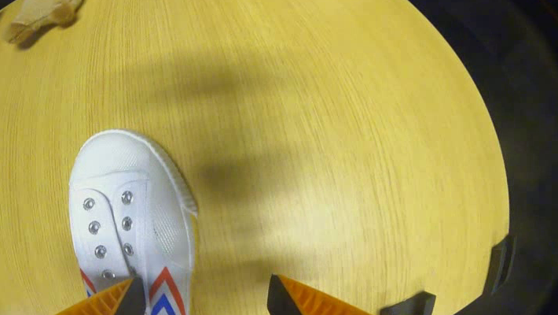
The distance between the lens and point (86, 80) is 19.7cm.
Comparing point (183, 79) and point (177, 264), the more distant object is point (183, 79).
The image puts point (318, 41) at a depth of 23.0cm.
